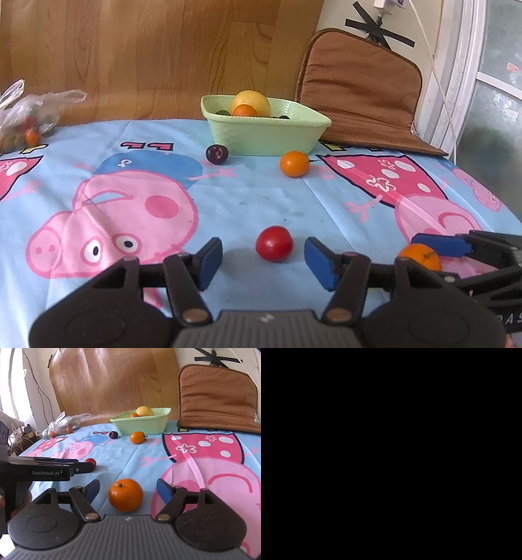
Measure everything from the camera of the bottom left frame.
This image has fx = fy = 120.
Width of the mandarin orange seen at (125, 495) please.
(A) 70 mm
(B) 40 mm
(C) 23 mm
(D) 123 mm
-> B
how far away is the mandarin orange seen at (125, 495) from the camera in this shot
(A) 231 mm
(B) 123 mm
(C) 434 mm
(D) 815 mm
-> B
